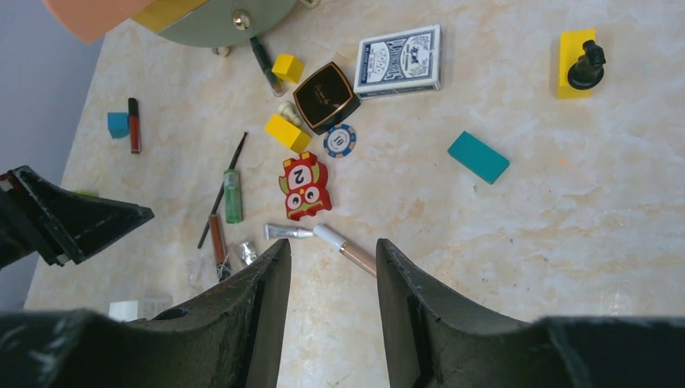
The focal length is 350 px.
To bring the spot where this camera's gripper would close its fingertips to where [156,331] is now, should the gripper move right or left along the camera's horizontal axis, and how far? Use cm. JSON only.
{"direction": "left", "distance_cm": 1.8}

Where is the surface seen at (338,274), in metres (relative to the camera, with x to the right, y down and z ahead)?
(-0.004, 0.082, 0.366)

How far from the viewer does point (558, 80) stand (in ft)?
0.960

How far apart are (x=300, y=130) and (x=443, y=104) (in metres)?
0.158

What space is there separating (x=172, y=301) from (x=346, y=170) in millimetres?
295

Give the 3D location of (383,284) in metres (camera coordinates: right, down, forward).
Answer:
(0.014, 0.031, 0.124)

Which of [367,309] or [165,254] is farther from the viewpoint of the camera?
[165,254]

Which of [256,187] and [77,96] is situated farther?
[77,96]

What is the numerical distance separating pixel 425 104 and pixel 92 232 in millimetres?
361

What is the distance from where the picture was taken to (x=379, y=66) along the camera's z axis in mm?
374

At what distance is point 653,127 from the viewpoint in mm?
274

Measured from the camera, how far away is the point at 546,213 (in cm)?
29.4

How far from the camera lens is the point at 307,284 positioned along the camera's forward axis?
379mm

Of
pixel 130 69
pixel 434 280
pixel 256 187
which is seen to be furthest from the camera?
pixel 130 69

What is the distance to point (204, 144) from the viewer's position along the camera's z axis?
496mm

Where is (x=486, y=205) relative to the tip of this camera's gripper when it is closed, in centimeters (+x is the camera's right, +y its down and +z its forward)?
(13.5, -1.2, 16.7)

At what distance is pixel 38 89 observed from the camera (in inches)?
25.60

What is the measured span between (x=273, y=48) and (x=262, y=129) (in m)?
0.119

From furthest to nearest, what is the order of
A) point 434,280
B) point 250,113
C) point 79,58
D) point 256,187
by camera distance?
point 79,58 → point 250,113 → point 256,187 → point 434,280

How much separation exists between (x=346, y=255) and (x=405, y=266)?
0.820 ft

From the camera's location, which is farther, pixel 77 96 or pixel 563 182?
pixel 77 96

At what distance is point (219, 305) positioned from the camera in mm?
79

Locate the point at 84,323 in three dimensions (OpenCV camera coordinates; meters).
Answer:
(-0.025, 0.012, 0.033)

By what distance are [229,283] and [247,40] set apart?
490 millimetres

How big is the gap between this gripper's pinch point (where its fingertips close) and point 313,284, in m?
0.240

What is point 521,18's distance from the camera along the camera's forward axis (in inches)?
13.30

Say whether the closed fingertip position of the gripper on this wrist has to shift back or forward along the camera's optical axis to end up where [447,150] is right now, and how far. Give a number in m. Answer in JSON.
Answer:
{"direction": "forward", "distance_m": 0.183}
